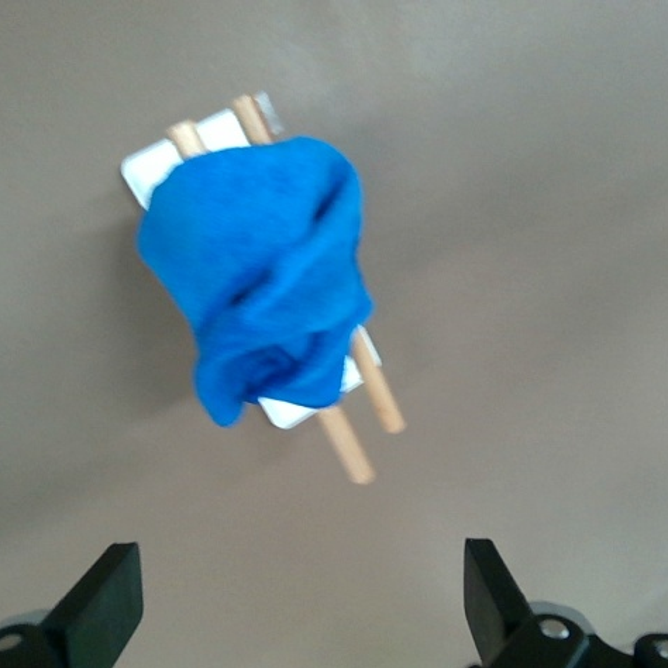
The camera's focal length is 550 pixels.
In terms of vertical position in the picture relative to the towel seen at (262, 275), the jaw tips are further down.
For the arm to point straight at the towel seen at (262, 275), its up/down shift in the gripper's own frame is 8.6 centimeters up.
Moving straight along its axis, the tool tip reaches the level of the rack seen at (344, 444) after 17.9 centimeters.
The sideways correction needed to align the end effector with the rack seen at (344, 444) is 1.3 centimeters to the right.
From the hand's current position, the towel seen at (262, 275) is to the left.
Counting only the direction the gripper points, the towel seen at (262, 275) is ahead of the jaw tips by 9.9 centimeters.
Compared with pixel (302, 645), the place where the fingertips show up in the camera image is higher.
